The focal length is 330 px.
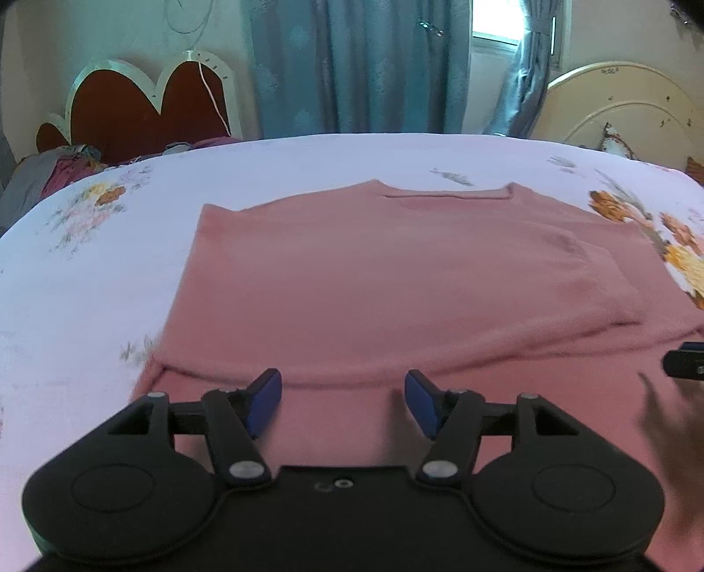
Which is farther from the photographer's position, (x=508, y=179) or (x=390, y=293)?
(x=508, y=179)

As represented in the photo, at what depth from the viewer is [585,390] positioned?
0.532ft

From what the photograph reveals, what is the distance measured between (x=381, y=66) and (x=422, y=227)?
1.096 meters

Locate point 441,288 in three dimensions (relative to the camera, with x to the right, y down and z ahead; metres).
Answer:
(0.068, -0.006, 0.226)

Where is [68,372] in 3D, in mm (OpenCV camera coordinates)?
(-220, 60, 186)

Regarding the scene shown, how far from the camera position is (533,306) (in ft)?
0.658

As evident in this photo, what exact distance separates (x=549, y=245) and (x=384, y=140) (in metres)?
0.319

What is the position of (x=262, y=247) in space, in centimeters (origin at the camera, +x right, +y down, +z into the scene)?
(-7.2, -4.3, 27.6)

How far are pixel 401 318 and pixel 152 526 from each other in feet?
0.607

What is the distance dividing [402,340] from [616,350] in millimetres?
168

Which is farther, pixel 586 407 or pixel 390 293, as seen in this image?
pixel 390 293

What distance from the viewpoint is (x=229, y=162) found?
446 millimetres

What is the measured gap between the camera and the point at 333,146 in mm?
461

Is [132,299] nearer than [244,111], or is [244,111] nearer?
[132,299]

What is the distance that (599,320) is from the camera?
18.7 cm

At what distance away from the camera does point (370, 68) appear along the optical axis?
1.036m

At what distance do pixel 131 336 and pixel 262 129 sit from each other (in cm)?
126.8

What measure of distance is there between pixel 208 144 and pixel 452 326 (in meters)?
1.395

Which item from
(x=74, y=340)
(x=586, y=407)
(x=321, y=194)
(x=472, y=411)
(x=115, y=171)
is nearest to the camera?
(x=472, y=411)

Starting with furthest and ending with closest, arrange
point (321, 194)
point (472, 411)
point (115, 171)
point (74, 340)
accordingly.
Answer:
point (115, 171) → point (321, 194) → point (74, 340) → point (472, 411)

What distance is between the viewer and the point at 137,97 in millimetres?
1074

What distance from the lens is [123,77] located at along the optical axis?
0.994 m

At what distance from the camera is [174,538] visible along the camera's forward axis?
0.038 meters
